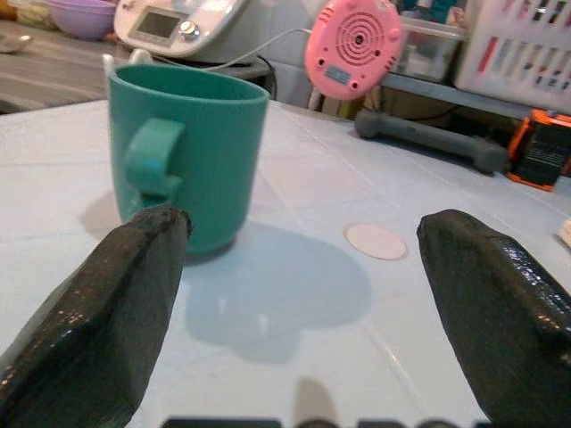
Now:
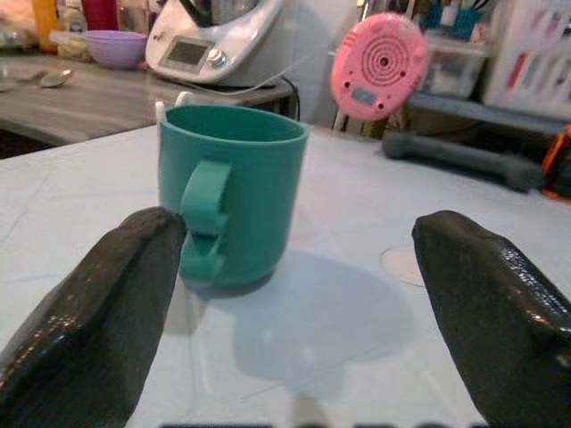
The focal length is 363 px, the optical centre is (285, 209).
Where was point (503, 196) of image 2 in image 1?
[470, 177]
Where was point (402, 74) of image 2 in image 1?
[377, 53]
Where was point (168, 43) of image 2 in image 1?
[138, 13]
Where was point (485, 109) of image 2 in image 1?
[457, 92]
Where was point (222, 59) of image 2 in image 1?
[195, 32]
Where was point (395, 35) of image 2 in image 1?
[371, 12]
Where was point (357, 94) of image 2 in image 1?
[331, 72]
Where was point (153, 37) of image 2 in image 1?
[123, 6]
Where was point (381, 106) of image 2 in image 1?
[355, 85]
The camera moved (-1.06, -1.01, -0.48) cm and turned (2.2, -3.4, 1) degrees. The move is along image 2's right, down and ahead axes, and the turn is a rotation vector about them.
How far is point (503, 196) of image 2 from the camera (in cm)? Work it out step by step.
In image 1: (470, 177)
Lens distortion: small
With the camera's turn undone = (470, 177) rotated by (-2.2, 3.4, -1) degrees = (497, 187)
Parallax in y = 187 - 196 = -9 px, too small to triangulate
Depth ≈ 43.9 cm
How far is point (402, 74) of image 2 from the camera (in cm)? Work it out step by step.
In image 1: (377, 53)
Lens distortion: small
With the camera's turn undone = (377, 53) rotated by (-2.2, 3.4, -1) degrees = (396, 65)
Parallax in y = 65 - 74 = -9 px, too small to triangulate
Depth ≈ 53.7 cm
